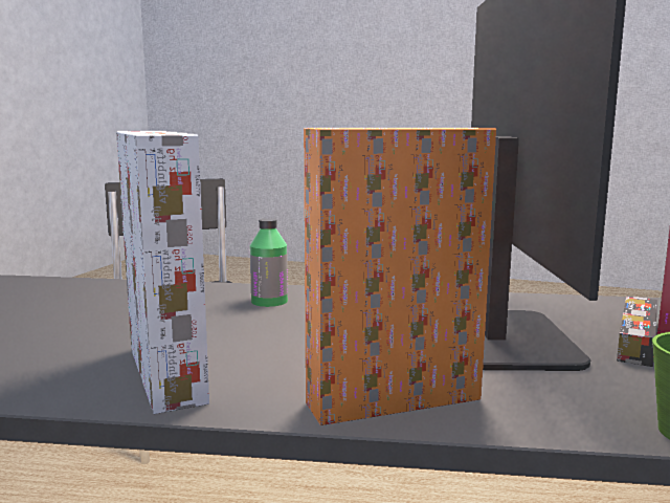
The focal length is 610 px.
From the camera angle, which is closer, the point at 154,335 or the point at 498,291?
the point at 154,335

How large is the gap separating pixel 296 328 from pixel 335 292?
0.328 m

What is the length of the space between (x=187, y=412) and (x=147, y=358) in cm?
7.1

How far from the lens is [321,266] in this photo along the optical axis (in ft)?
1.910

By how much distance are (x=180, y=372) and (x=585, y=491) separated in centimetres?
157.0

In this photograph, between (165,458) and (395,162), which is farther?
(165,458)

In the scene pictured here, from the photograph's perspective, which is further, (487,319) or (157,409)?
(487,319)

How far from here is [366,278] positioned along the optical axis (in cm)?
60.0

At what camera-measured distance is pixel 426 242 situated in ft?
2.014

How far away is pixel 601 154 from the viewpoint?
0.531 m

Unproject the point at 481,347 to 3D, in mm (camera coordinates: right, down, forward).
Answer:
(157, 103, 661)

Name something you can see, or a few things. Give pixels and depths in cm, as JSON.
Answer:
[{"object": "bottle", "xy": [268, 266], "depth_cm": 99.8}, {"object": "monitor", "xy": [546, 158], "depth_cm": 67.4}, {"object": "box", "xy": [164, 265], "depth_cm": 61.4}]

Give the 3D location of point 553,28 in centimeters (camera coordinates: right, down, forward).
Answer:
(23.4, -23.8, 65.6)

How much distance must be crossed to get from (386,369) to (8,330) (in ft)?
1.940

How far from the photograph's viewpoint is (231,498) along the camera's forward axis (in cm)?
175.9

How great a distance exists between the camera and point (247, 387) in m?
0.705

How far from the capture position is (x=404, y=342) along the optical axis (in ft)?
2.061

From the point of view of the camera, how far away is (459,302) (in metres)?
0.640
